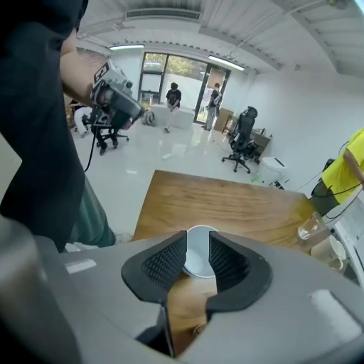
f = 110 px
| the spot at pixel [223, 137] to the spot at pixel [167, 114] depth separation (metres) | 0.55 |
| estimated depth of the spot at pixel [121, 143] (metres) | 1.99 |
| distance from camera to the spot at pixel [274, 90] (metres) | 1.69 |
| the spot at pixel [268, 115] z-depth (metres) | 2.03 |
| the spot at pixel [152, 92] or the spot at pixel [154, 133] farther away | spot at pixel [152, 92] |
